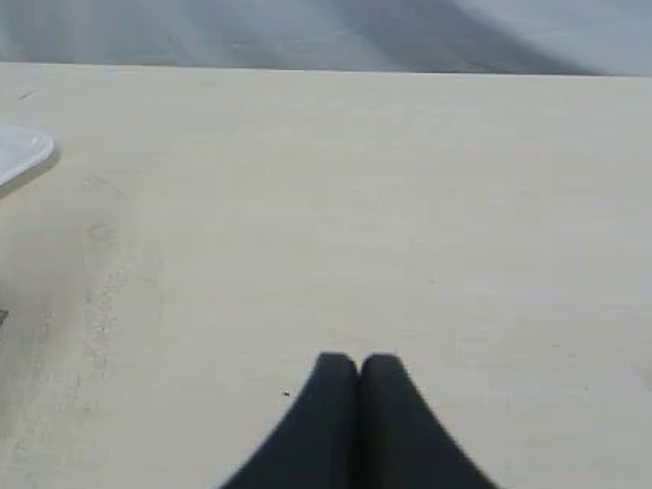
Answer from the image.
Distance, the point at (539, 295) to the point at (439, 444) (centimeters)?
Approximately 36.4 cm.
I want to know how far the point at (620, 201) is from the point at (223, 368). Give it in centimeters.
Approximately 29.3 cm.
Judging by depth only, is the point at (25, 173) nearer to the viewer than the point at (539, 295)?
No.
